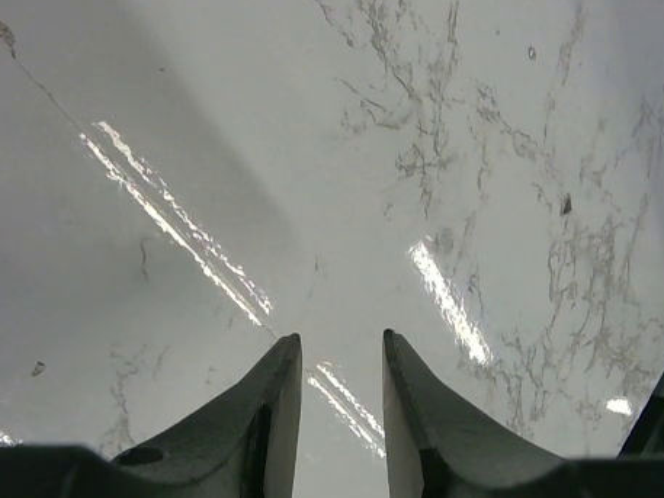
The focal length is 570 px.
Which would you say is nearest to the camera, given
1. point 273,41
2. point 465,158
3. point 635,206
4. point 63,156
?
point 63,156

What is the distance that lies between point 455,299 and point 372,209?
0.227 ft

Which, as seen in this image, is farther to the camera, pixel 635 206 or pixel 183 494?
pixel 635 206

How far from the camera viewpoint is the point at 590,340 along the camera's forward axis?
34.9 cm

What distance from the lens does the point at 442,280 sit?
0.248 m

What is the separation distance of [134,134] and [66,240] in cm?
3.4

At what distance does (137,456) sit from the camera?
0.073 meters

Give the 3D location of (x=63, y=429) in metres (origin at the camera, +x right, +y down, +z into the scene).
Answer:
(-0.075, 0.050, 0.157)

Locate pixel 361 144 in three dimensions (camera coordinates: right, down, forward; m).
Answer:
(0.010, -0.037, 0.206)

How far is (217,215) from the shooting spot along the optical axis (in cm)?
17.6

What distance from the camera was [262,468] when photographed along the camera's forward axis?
0.083m

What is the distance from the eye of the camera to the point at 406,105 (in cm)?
21.7

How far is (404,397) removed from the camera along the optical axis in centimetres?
10.0

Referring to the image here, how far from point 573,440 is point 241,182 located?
29.8 cm

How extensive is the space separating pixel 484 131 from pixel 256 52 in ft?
0.378

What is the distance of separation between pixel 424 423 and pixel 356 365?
138 mm

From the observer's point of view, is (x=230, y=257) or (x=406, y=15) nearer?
(x=230, y=257)

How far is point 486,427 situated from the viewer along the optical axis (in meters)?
0.087

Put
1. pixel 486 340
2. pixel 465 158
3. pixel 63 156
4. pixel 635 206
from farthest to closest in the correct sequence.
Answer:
pixel 635 206, pixel 486 340, pixel 465 158, pixel 63 156

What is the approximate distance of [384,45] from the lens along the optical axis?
20.5 centimetres

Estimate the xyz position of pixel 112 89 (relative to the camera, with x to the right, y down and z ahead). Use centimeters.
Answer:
(-5.7, -4.2, 15.1)

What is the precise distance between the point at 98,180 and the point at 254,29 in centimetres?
6.5

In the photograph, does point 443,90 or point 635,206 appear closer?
point 443,90
